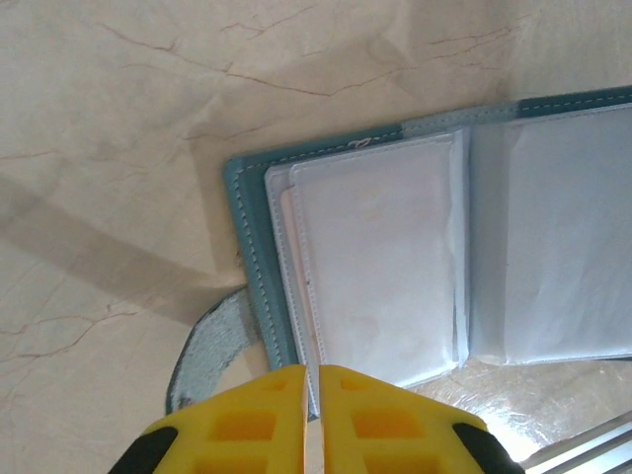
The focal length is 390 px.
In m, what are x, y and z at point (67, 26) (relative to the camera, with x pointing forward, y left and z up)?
(0.091, 0.057, 0.050)

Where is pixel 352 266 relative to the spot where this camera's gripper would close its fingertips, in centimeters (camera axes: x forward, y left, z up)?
(3.2, -1.3, 2.6)

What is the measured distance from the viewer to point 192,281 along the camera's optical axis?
121 millimetres

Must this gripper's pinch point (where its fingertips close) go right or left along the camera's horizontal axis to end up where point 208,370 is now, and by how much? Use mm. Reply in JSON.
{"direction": "left", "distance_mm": 32}

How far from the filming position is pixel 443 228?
0.130 m

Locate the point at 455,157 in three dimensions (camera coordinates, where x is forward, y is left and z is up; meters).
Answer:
(0.123, -0.046, 0.026)

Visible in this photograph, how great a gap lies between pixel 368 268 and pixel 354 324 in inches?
0.82

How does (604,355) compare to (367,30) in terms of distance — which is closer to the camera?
(367,30)

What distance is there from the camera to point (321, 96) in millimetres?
115

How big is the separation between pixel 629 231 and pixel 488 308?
52mm

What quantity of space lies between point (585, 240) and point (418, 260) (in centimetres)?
5.7

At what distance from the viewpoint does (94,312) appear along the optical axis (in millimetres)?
114

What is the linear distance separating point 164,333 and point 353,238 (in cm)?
6.7

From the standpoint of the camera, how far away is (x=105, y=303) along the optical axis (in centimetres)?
11.4

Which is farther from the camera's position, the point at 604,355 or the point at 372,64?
the point at 604,355

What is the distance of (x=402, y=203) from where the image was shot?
12.3cm

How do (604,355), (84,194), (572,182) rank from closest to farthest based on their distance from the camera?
(84,194)
(572,182)
(604,355)

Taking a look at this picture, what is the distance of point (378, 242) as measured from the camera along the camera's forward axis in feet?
0.409

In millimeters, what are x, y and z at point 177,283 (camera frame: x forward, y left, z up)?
(119, 41, -14)

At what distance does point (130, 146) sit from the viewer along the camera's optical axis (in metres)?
0.103

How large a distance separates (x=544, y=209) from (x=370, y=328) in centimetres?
7.0

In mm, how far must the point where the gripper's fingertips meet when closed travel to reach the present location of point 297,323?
37

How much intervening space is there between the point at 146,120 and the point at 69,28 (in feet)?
0.085

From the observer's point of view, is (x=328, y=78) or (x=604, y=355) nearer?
(x=328, y=78)

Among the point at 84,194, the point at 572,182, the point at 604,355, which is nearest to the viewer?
the point at 84,194

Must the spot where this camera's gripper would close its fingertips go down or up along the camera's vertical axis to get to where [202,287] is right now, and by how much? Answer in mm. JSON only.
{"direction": "up", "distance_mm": 20}

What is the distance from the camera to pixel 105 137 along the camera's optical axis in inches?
3.96
